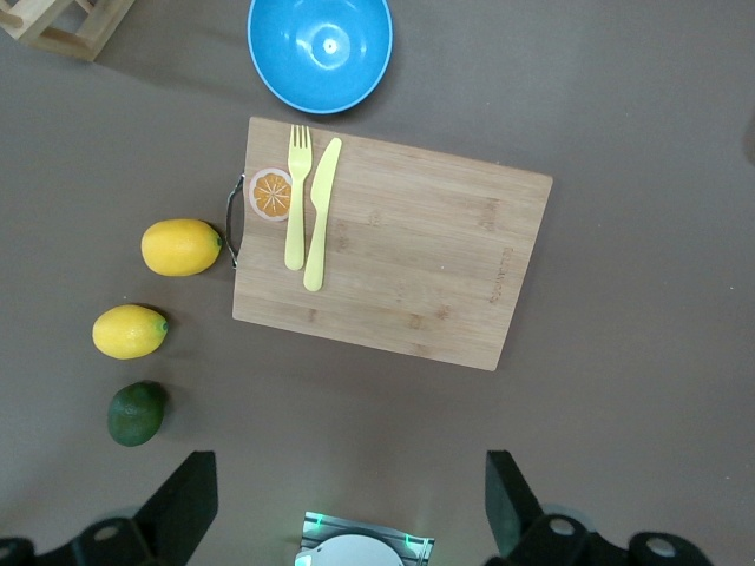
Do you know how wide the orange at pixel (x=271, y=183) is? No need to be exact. 5 cm.
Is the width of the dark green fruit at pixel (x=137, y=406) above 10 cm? No.
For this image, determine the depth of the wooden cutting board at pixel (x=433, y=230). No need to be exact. 51 cm.
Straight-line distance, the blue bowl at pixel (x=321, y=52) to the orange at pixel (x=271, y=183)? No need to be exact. 14 cm.
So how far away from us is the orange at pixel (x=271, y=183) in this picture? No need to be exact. 50 cm.
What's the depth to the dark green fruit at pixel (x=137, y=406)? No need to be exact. 56 cm.
